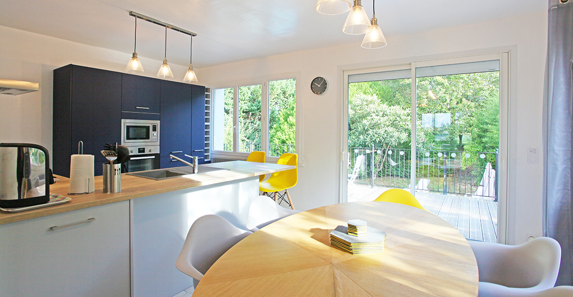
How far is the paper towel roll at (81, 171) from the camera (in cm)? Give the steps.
Edges: (81, 154), (81, 193)
Physical size ~ 23.9 cm
Size in the image = 193 - 154 = 39 px
Focal length ~ 280 px
Depth = focal length * physical size / size in the image = 280 * 23.9 / 39 = 171.6 cm
